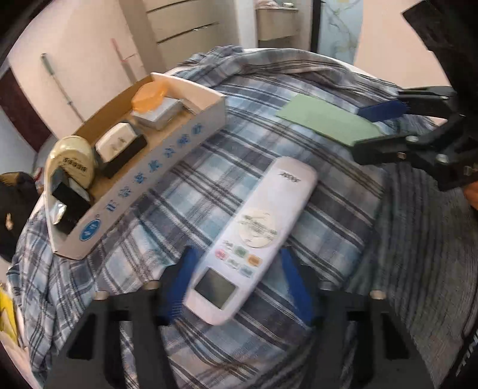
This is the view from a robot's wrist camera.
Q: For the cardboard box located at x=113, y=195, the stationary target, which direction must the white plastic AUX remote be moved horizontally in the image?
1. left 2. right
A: 1
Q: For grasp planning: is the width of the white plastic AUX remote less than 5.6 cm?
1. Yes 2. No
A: 1
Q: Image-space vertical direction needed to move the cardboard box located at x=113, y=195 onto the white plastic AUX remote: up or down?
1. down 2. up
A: 1
